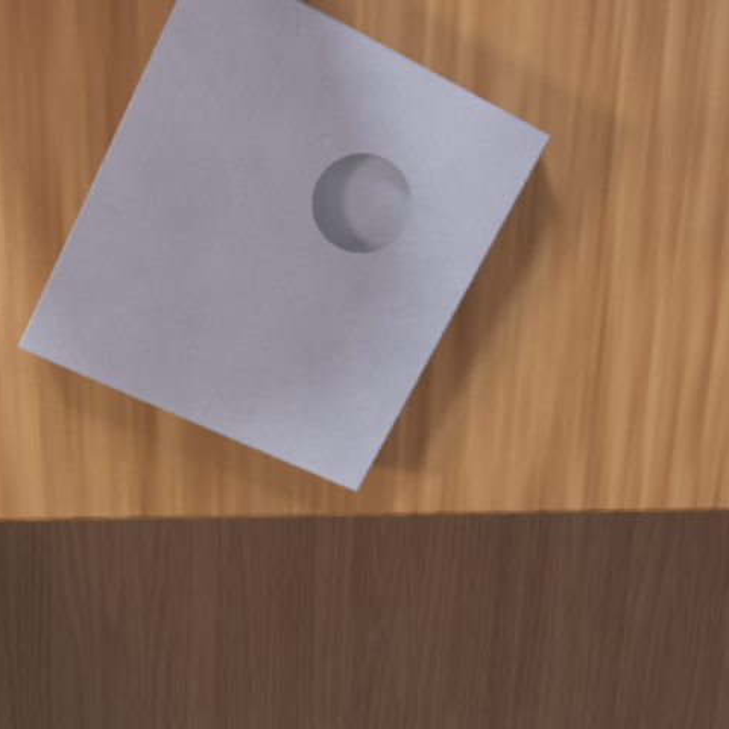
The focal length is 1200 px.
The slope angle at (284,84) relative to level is 0°.
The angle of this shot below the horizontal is 71°.
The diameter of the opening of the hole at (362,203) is 1 in.
